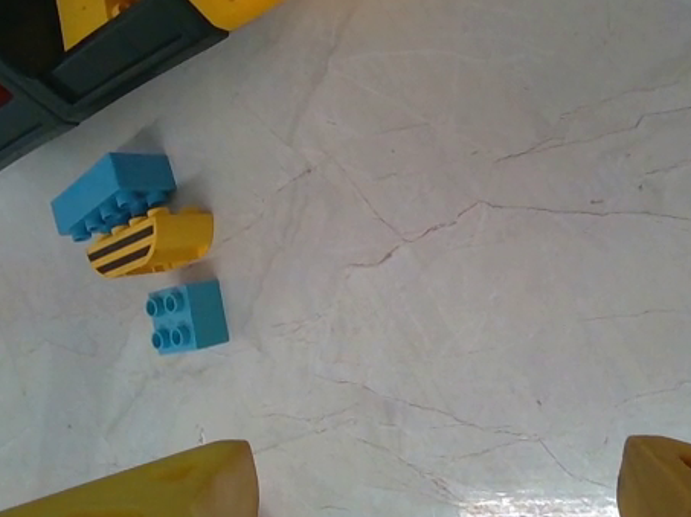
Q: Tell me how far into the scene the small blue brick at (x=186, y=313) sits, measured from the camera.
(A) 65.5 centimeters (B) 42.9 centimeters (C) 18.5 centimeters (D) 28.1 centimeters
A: (D)
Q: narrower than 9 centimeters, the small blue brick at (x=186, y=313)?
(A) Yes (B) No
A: (A)
